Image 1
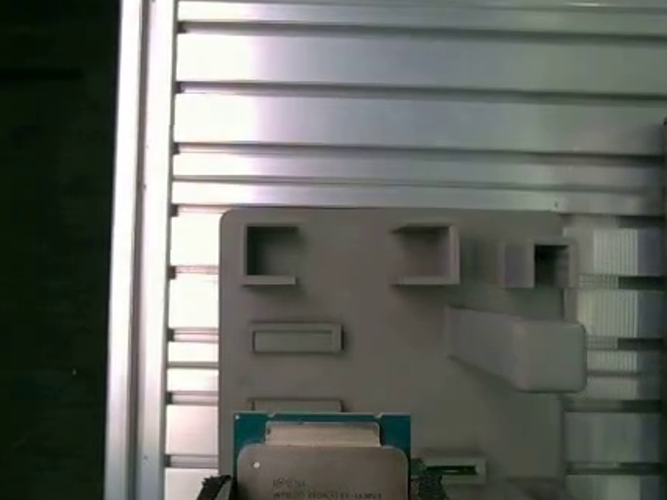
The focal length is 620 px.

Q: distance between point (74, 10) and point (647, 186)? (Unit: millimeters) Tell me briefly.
Point (74, 10) and point (647, 186) are 1144 millimeters apart.

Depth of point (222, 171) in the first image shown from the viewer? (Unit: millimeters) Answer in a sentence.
The camera is separated from point (222, 171) in the first image shown by 395 millimeters.

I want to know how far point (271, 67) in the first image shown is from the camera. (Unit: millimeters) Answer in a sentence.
The picture puts point (271, 67) in the first image shown at a depth of 400 millimeters.

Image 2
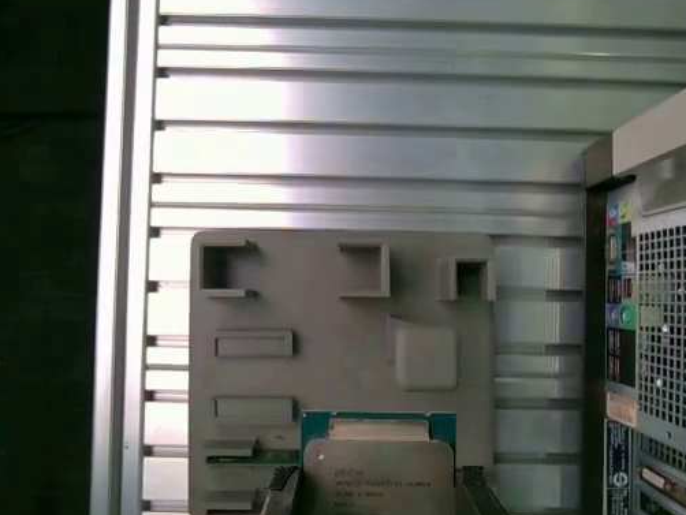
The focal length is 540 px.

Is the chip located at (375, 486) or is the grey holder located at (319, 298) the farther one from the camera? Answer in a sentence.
Seen from the camera, of the chip located at (375, 486) and the grey holder located at (319, 298) the further one is the grey holder.

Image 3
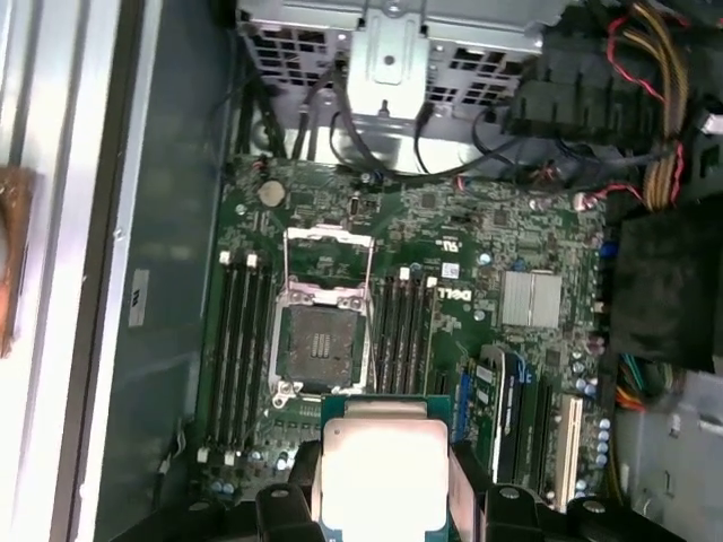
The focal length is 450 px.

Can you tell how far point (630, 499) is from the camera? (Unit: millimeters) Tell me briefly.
Point (630, 499) lies at roughly 333 millimeters from the camera.

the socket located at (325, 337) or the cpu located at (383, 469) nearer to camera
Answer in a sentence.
Of the socket located at (325, 337) and the cpu located at (383, 469), the lower depth value goes to the cpu.

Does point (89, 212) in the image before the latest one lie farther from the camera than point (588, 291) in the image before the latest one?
Yes

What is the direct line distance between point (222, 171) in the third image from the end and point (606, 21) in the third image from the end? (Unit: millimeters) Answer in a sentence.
The segment joining point (222, 171) in the third image from the end and point (606, 21) in the third image from the end has a length of 269 millimeters.

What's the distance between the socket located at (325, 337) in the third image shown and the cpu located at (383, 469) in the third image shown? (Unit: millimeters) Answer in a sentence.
A straight line from the socket located at (325, 337) in the third image shown to the cpu located at (383, 469) in the third image shown would be 200 millimeters long.

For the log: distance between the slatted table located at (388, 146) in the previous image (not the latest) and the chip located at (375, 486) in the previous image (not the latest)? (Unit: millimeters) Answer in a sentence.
Measured point to point, the slatted table located at (388, 146) in the previous image (not the latest) and the chip located at (375, 486) in the previous image (not the latest) are 292 millimeters apart.

